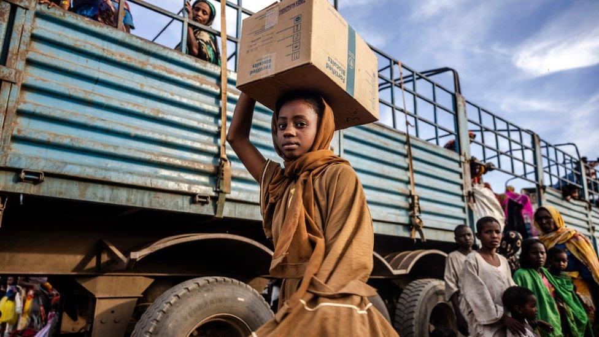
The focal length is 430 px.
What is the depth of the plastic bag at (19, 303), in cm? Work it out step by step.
Edge pixels: (19, 292), (18, 313)
True size: about 37.0 cm
Size in the image = sqrt((19 - 18)^2 + (313 - 292)^2) = 21 px
Distance = focal length * true size / size in the image = 430 * 37.0 / 21 = 757.6 cm
